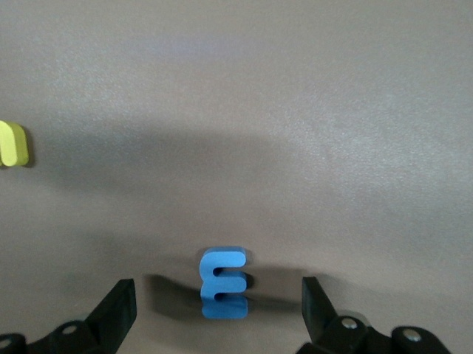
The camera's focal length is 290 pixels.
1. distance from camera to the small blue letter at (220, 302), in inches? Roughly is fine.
6 in.
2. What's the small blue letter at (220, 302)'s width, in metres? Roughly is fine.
0.02 m.
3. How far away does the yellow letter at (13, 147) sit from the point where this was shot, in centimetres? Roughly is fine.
14 cm.
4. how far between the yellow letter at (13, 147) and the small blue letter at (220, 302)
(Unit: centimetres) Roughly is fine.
13 cm.
